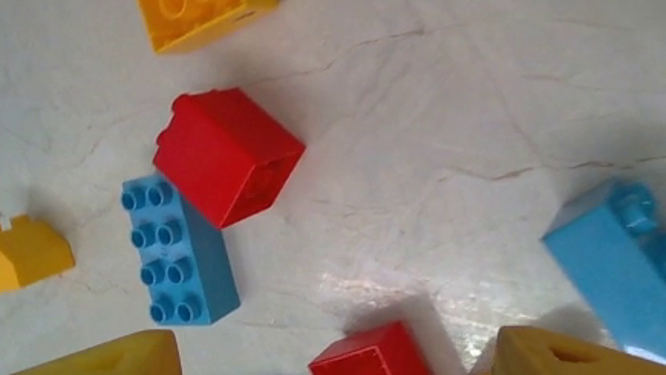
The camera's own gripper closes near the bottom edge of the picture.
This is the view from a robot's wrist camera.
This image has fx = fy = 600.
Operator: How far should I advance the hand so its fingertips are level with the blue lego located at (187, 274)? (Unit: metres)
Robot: Roughly 0.122 metres
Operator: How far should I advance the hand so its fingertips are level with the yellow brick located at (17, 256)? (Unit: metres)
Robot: Roughly 0.165 metres
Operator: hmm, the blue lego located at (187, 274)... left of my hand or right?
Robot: Left
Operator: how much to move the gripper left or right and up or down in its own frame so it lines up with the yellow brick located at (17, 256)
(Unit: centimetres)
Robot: Left by 15.1 centimetres and down by 10.8 centimetres
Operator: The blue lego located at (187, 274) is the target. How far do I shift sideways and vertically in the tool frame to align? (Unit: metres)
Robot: Left by 0.057 metres and down by 0.083 metres
